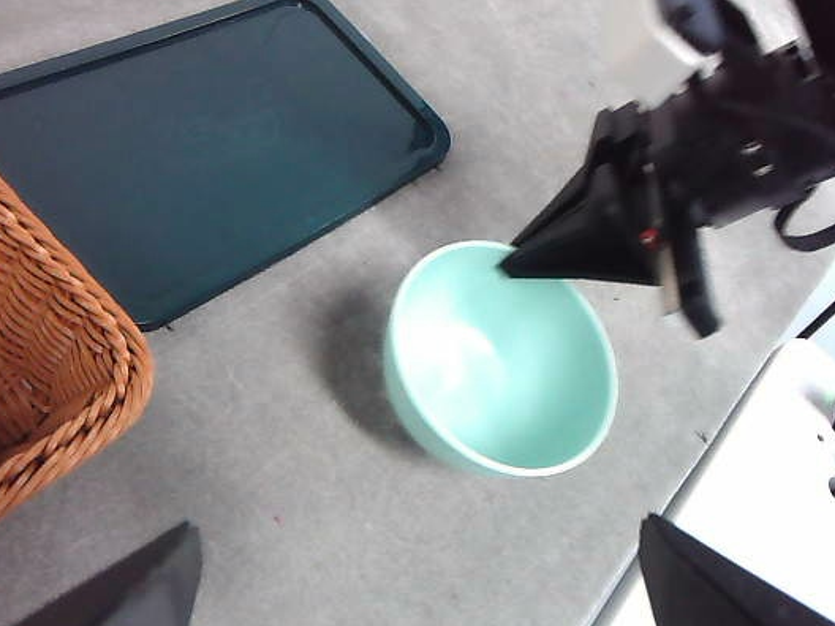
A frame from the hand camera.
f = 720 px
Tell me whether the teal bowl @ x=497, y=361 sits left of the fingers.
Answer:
no
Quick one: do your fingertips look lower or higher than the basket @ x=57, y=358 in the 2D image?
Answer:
lower
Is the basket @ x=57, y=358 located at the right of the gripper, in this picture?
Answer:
no
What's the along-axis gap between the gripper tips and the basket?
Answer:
around 0.176 meters
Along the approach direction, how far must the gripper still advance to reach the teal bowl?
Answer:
around 0.274 meters
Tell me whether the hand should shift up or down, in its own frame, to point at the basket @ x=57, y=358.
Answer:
down
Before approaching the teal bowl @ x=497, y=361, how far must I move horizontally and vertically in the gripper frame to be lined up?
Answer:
right 0.041 meters, down 0.068 meters
